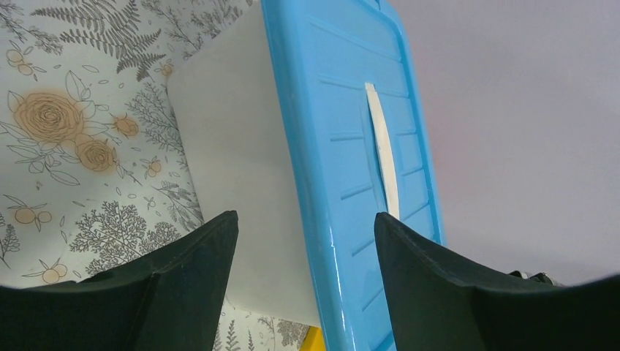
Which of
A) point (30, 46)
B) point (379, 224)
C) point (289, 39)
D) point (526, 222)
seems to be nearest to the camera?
point (379, 224)

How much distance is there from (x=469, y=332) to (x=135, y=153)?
1.008 feet

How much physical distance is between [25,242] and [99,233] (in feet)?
0.152

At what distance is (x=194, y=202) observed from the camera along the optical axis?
0.334m

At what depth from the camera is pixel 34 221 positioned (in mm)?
226

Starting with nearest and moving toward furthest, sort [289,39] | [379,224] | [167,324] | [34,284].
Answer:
1. [167,324]
2. [379,224]
3. [289,39]
4. [34,284]

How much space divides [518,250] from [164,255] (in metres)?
0.875

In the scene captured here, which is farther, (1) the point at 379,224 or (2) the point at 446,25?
(2) the point at 446,25

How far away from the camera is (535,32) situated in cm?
49.3

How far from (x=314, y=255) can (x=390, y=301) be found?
0.281 ft

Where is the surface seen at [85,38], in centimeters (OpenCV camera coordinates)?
(-19.8, -12.4, 27.3)

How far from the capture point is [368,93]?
0.273 meters

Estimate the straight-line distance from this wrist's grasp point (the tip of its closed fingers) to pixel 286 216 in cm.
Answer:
9.7

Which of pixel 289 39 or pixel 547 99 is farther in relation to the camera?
pixel 547 99

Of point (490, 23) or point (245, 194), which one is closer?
point (245, 194)

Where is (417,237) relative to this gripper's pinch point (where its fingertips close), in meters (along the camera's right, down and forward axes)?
(0.039, 0.001, -0.041)

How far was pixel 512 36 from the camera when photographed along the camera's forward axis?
0.508 metres

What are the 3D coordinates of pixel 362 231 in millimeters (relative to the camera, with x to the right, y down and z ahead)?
(38, 39, 234)

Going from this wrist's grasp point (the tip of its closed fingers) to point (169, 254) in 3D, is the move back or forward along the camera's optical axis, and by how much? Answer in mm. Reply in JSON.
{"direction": "back", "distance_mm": 57}

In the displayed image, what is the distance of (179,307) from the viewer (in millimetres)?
84

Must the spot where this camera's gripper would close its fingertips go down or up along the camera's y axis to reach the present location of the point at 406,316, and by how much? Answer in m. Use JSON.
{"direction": "down", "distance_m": 0.027}

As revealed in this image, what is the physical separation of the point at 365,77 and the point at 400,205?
4.77 inches

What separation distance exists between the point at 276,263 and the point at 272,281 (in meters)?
0.023

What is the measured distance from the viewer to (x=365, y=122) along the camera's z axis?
10.34 inches

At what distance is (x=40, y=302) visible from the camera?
1.69 inches

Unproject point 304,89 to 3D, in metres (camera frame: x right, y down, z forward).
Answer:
(-0.004, -0.056, 0.195)

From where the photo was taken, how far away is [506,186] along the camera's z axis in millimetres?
668
